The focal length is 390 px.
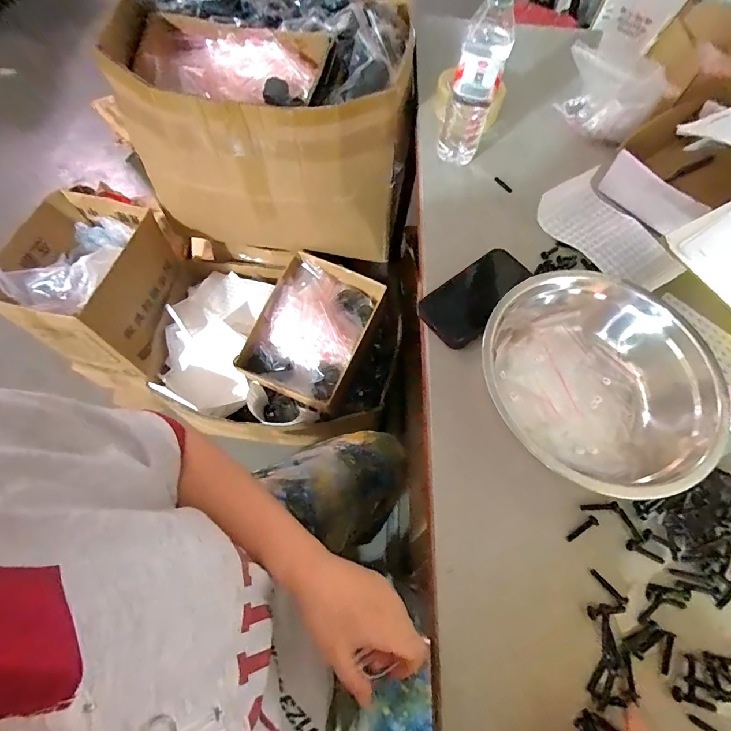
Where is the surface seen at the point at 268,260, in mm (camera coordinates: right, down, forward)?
(-255, -277, 1027)

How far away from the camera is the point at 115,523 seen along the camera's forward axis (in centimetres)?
23.9

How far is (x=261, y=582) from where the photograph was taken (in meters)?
0.326

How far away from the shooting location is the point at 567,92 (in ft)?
2.256

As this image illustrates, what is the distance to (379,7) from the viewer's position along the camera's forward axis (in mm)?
714

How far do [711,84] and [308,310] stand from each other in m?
0.784

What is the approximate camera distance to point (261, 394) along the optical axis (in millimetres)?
908

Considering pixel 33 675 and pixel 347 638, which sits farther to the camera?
pixel 347 638

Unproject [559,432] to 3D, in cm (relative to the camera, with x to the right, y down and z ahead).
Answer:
(22.3, 7.7, 44.7)

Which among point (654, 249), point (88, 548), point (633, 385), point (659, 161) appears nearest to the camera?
point (88, 548)

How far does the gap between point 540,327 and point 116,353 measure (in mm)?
911

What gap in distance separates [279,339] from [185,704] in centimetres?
74.5

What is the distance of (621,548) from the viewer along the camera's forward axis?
0.403 meters

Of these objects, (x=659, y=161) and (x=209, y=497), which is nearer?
(x=209, y=497)

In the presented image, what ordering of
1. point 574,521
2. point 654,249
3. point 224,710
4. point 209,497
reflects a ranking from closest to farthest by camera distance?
point 224,710
point 209,497
point 574,521
point 654,249

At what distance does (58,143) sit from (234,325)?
2.071 metres

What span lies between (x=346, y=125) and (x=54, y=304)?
67.0cm

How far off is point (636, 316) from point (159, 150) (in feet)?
2.693

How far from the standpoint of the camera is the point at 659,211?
53.8cm

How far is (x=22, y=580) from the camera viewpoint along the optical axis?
18.5 centimetres

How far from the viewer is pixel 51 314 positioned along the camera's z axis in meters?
0.758

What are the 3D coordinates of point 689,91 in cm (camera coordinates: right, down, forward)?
(50.4, -42.6, 60.5)
